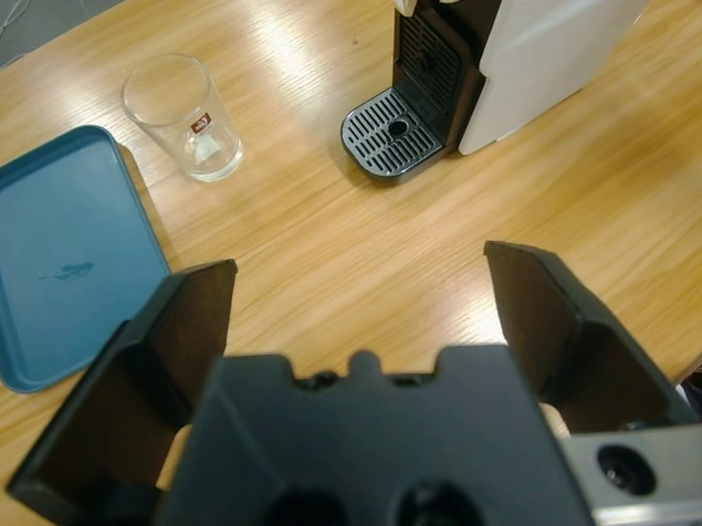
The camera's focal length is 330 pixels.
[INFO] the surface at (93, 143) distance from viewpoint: 35.8 cm
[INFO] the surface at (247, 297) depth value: 30.4 cm
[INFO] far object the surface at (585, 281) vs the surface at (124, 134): The surface at (124, 134)
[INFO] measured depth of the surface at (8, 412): 27.8 cm
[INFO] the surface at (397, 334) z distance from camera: 28.8 cm
